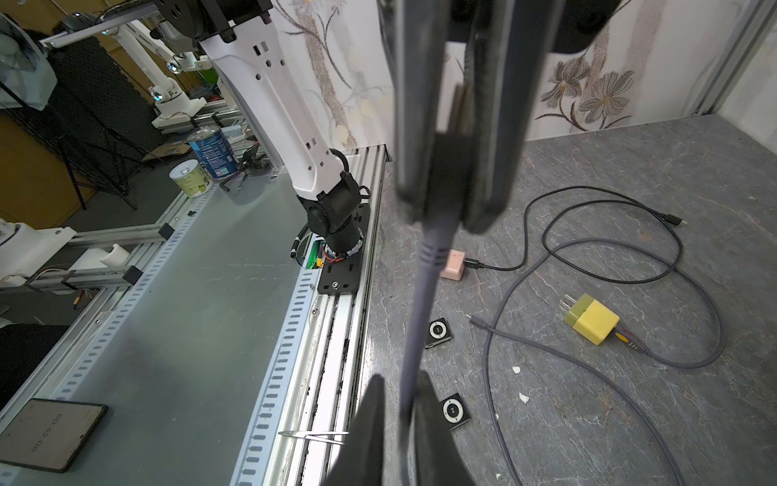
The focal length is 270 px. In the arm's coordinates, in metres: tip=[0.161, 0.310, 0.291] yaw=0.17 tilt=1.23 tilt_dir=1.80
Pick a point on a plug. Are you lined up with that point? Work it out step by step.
Plug: pixel (592, 319)
Where the gripper would land if it went straight down: (440, 475)
Gap right in the image: about 0.203 m
Gap up in the image: about 0.135 m
Image right, in the arm's axes = (cos(yaw), sin(yaw)) = (cos(0.17), sin(0.17)) = (0.986, 0.169)
Image up, in the arm's axes = (-sin(yaw), cos(yaw)) = (-0.169, 0.986)
Move = gap right * image right + gap up * image up = 0.203 * (0.986, 0.169) + 0.135 * (-0.169, 0.986) = (0.177, 0.167) m
Goal = tip + move = (0.161, 0.310) + (0.177, 0.167) = (0.338, 0.477) m
Length of the move = sqrt(0.177^2 + 0.167^2) = 0.243 m
Lined up (within 0.02 m)? 0.243 >= 0.02, so no
